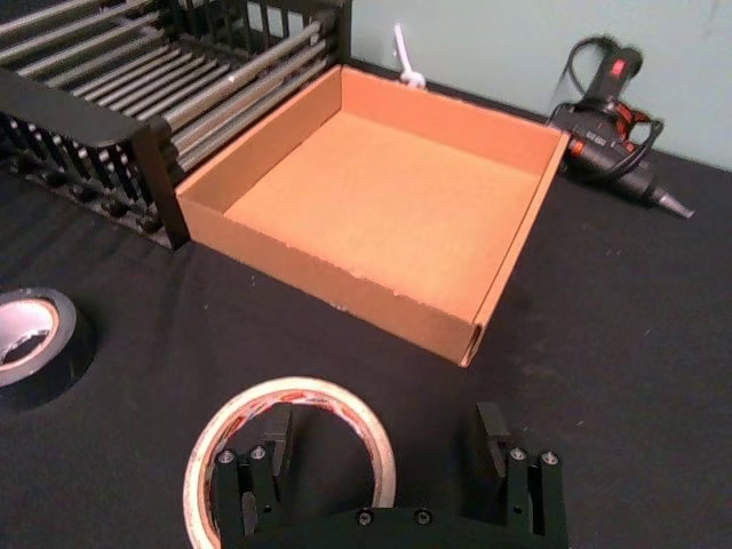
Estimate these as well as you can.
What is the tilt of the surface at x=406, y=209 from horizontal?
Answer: 0 deg.
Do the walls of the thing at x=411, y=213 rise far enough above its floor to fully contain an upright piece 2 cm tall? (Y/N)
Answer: Y.
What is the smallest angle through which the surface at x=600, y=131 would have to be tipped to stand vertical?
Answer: 60 deg.
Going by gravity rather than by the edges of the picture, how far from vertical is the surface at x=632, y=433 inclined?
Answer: 90 deg.
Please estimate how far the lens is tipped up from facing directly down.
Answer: 41 deg.
